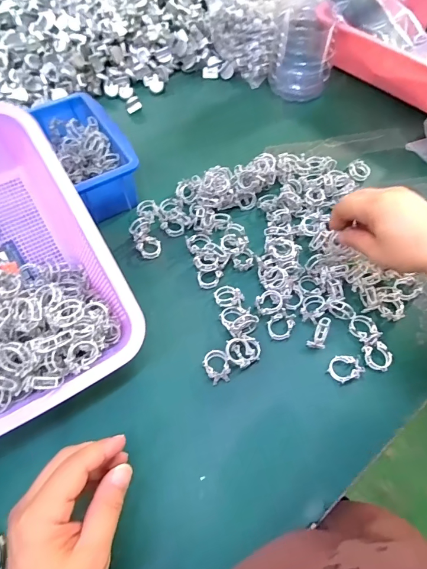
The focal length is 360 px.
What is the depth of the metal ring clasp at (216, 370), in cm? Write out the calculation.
Edge pixels: (212, 349), (221, 381)
True size ≈ 3.3 cm
Size in the image = √((221 − 212)² + (381 − 349)²) = 33 px
Distance = focal length × true size ÷ size in the image = 360 × 3.3 ÷ 33 = 36.0 cm
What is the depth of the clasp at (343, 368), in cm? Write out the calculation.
Edge pixels: (326, 370), (364, 369)
True size ≈ 3.8 cm
Size in the image = √((364 − 326)² + (370 − 369)²) = 38 px
Distance = focal length × true size ÷ size in the image = 360 × 3.8 ÷ 38 = 36.0 cm
